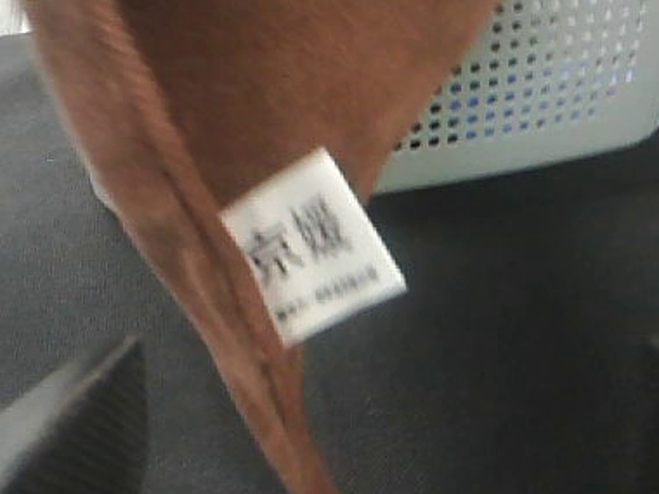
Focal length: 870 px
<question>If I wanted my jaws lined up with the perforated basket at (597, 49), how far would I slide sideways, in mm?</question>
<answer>108 mm to the right</answer>
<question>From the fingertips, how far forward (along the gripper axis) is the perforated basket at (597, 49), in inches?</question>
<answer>12 in</answer>
